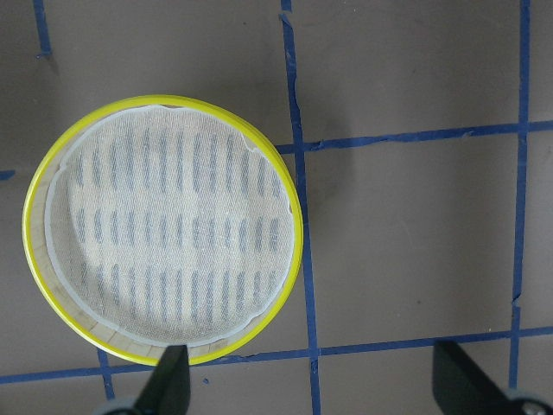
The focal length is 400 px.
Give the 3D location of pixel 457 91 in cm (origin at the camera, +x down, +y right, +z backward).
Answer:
(-11.9, 18.3, -41.1)

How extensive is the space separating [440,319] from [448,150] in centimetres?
19.3

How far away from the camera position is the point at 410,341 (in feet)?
1.53

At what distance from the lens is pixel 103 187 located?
1.119 ft

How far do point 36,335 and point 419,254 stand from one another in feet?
1.47

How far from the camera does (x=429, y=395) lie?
0.48m

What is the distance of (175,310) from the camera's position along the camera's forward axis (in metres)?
0.36

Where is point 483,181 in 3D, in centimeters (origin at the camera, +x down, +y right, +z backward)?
(-2.7, 22.0, -43.0)

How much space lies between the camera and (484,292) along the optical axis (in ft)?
1.50

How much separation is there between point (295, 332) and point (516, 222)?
273 mm

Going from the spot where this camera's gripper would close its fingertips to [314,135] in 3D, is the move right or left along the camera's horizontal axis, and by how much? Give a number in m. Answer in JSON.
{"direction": "right", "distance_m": 0.025}

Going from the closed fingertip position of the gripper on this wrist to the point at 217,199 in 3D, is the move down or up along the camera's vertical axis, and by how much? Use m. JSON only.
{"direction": "up", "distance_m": 0.065}

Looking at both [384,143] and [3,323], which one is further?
[3,323]

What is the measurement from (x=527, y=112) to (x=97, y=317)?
1.518ft

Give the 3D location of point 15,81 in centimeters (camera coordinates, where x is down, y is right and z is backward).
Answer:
(-12.8, -26.7, -40.6)

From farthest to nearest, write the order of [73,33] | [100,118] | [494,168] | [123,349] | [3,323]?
[3,323] → [494,168] → [73,33] → [123,349] → [100,118]

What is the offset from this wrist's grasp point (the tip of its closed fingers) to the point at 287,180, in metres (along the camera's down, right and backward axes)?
(-0.078, -0.005, -0.147)

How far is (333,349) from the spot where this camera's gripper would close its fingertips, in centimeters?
33.1

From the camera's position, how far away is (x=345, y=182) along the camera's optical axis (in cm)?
42.9

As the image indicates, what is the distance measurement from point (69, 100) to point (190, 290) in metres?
0.23

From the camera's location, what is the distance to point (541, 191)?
433mm

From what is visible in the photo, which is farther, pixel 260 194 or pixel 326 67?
pixel 326 67

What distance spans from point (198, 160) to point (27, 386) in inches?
14.60

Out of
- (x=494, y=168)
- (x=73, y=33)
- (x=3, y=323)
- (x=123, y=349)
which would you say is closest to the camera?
(x=123, y=349)

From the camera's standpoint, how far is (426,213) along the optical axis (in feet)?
1.43

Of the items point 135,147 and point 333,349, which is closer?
point 135,147

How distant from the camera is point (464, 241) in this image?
1.454 ft
